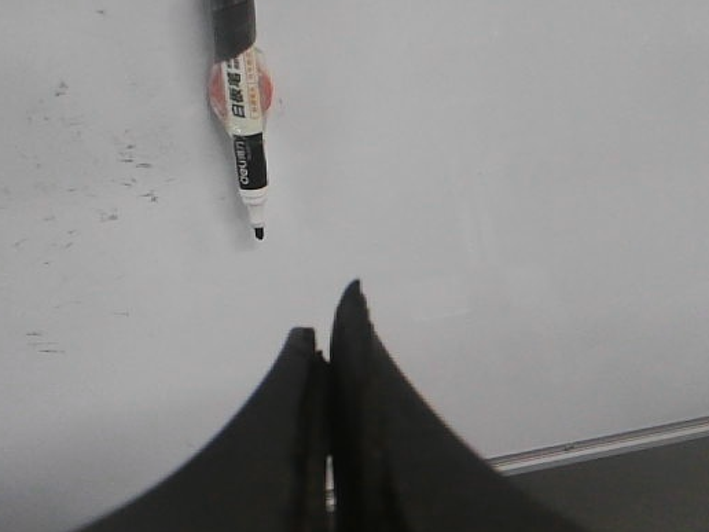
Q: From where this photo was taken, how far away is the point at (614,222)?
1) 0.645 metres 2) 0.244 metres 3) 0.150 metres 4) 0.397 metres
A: 4) 0.397 metres
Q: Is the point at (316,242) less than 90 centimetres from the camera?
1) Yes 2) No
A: 1) Yes
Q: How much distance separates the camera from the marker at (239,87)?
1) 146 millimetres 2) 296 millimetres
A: 2) 296 millimetres
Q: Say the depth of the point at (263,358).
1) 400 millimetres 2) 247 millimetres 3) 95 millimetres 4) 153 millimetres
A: 1) 400 millimetres
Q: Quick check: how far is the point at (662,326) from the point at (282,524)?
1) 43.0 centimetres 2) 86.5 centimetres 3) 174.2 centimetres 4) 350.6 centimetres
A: 1) 43.0 centimetres
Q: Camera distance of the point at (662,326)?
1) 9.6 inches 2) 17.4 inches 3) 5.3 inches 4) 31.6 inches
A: 2) 17.4 inches
